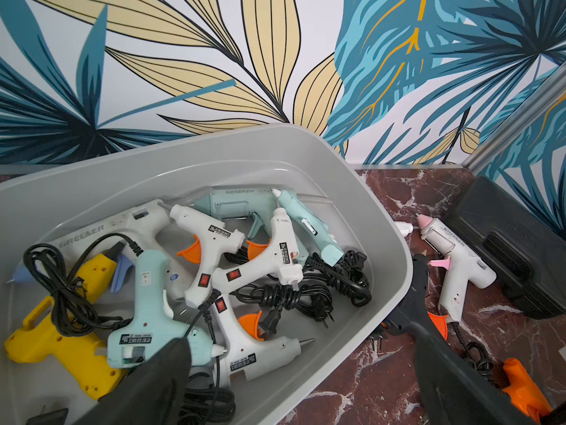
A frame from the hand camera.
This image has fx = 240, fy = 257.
farther one between the spot at pixel (x=139, y=204) and the spot at pixel (x=40, y=344) = The spot at pixel (x=139, y=204).
farther one between the spot at pixel (x=407, y=365) and the spot at pixel (x=534, y=60) = The spot at pixel (x=534, y=60).
the spot at pixel (x=555, y=386) distance to camera = 353 millimetres.
the spot at pixel (x=55, y=61) z distance from camera = 312 millimetres.
the spot at pixel (x=69, y=77) depth estimate = 328 millimetres.
line length the spot at pixel (x=55, y=61) to the spot at pixel (x=555, y=386) = 847 millimetres.
